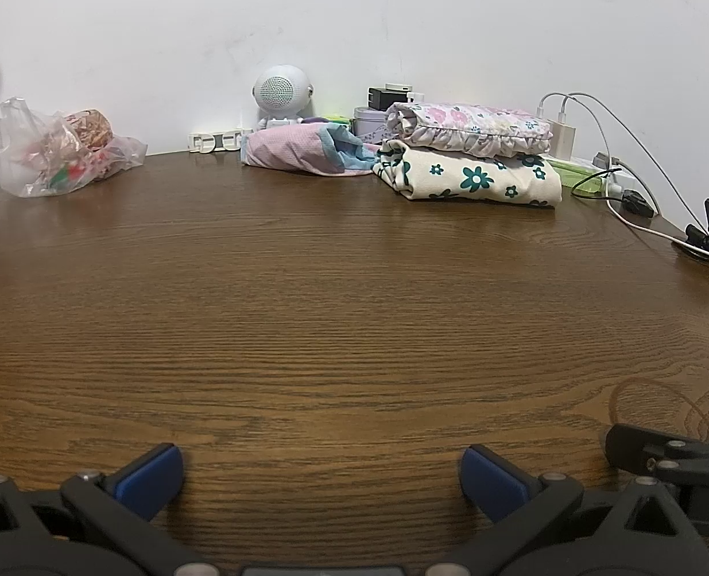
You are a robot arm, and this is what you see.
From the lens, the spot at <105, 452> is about 5.5 inches away.
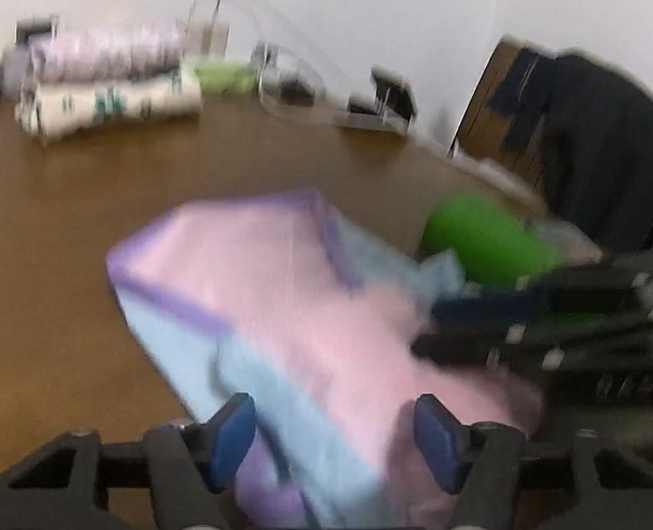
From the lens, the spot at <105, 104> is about 14.8 inches away.
